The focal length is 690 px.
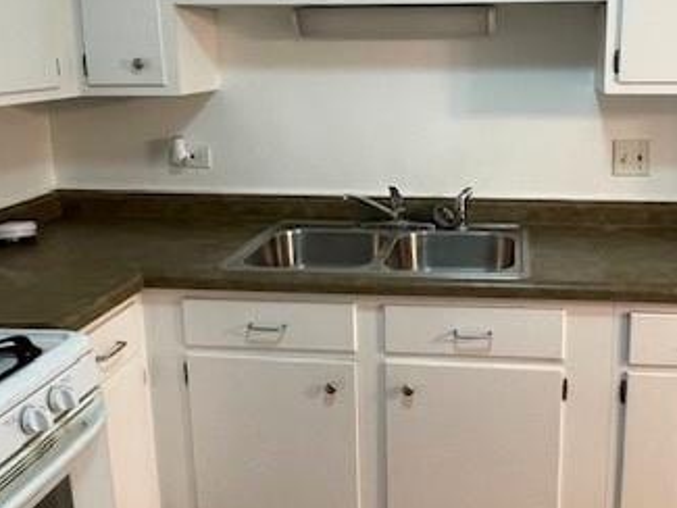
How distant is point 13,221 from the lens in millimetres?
2335

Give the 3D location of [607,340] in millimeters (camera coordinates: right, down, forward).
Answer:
(676, 219, 1667)

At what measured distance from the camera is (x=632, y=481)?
5.70 ft

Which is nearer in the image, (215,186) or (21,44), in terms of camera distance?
(21,44)

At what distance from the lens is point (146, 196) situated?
2476 millimetres

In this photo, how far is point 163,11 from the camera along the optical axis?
6.65 ft

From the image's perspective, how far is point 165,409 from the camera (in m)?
2.02

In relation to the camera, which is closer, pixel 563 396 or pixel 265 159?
pixel 563 396

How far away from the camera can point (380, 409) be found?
73.5 inches

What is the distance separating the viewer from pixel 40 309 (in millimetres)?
1679

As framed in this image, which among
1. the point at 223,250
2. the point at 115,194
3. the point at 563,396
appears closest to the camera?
the point at 563,396

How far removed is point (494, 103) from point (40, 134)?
1521 mm

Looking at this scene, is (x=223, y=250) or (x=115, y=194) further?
(x=115, y=194)

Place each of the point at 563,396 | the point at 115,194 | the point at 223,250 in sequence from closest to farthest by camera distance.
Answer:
the point at 563,396, the point at 223,250, the point at 115,194

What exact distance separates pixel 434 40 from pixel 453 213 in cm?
55

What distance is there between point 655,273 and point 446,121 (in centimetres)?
84

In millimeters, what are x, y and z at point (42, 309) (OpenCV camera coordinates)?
(-636, 113, 1677)

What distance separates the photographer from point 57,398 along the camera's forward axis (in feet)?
4.48

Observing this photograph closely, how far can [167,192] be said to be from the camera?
246 centimetres

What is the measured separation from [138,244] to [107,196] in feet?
1.40

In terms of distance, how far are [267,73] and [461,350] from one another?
113cm

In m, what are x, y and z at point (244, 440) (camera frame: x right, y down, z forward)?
(-0.24, 0.50, 1.99)

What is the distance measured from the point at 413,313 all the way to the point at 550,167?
740 millimetres
